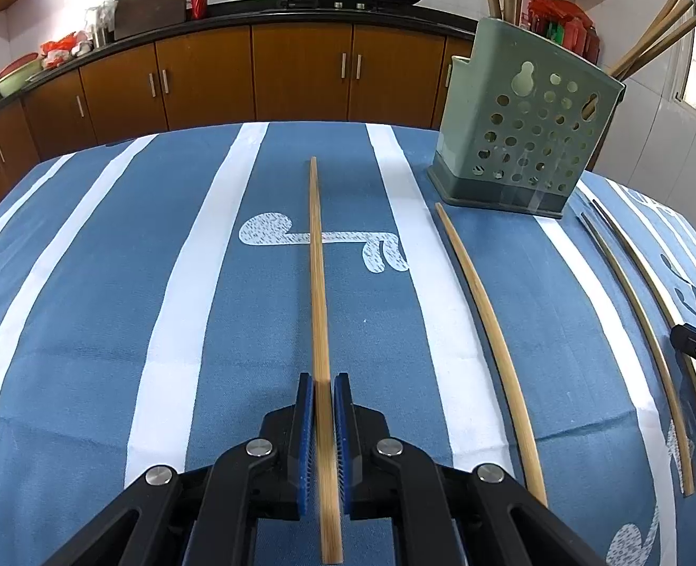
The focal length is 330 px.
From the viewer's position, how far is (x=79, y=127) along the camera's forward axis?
966mm

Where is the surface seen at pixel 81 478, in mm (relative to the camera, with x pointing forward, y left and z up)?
(82, 110, -80)

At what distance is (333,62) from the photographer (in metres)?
1.065

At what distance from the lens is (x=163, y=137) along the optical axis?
11.59 inches

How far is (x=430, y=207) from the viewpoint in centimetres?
23.0

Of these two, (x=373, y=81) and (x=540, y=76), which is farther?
(x=373, y=81)

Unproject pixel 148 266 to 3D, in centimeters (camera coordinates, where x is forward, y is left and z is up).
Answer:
(16.6, 11.7, 1.1)

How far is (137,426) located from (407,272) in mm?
156

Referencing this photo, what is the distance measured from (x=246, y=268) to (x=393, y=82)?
51.55 inches

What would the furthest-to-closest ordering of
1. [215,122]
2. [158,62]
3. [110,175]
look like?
1. [215,122]
2. [158,62]
3. [110,175]

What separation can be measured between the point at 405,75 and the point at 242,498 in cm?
143.7

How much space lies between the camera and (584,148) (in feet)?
0.651

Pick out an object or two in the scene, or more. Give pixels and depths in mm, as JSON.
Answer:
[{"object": "blue striped tablecloth", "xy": [87, 330], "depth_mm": 132}, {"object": "loose chopstick", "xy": [499, 347], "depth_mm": 148}, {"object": "bamboo chopstick", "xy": [317, 277], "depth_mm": 167}, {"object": "green perforated utensil holder", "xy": [531, 139], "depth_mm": 196}]

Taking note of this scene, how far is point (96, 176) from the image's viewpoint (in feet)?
0.790

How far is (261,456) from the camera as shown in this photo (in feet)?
0.225

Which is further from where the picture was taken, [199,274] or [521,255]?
[521,255]

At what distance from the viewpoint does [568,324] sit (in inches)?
6.59

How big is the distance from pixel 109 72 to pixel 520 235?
1.505m
